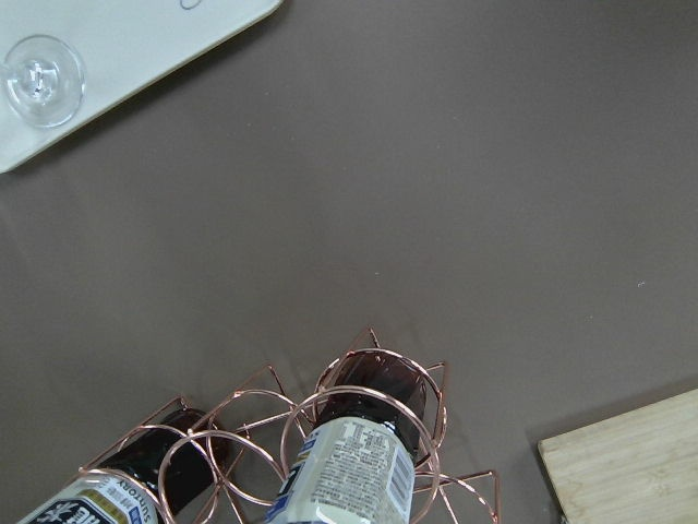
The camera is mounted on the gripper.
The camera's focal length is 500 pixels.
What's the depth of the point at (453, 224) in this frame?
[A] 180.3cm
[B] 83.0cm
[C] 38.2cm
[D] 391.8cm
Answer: C
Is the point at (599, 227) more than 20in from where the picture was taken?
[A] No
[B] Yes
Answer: A
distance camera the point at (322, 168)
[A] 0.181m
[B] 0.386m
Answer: B
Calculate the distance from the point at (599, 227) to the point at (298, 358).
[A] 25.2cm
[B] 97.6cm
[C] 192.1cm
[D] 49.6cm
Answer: A
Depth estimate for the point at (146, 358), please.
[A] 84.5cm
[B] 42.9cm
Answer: B
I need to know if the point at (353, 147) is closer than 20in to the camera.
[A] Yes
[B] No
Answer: A
